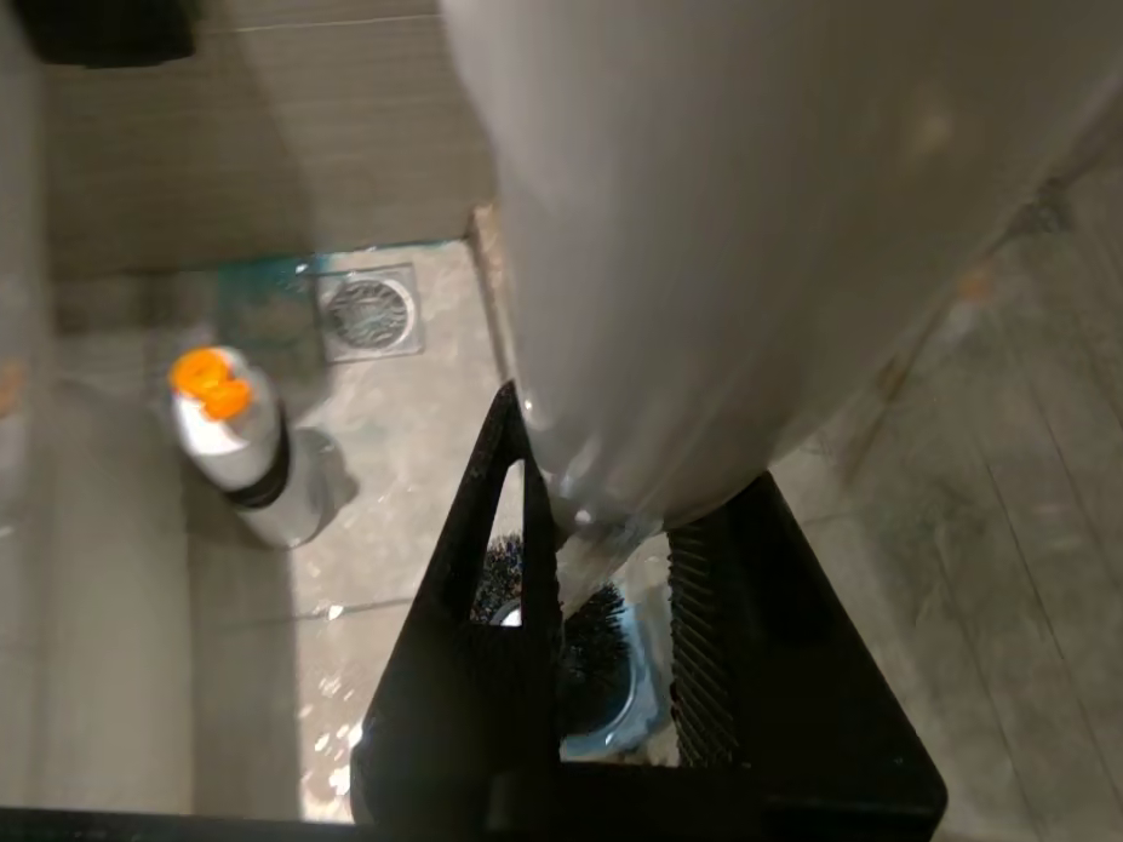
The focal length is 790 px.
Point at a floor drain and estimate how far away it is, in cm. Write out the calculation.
Location: (368, 313)
Opposite edges: (320, 320), (417, 308)
Size in pixels = sqrt((417 - 320)**2 + (320 - 308)**2) = 98 px
Actual size ~ 9.6 cm
Distance from the camera = focal length * actual size / size in pixels = 790 * 9.6 / 98 = 77.4 cm
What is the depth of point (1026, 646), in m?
0.710
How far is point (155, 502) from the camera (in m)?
0.629
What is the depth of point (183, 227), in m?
0.715
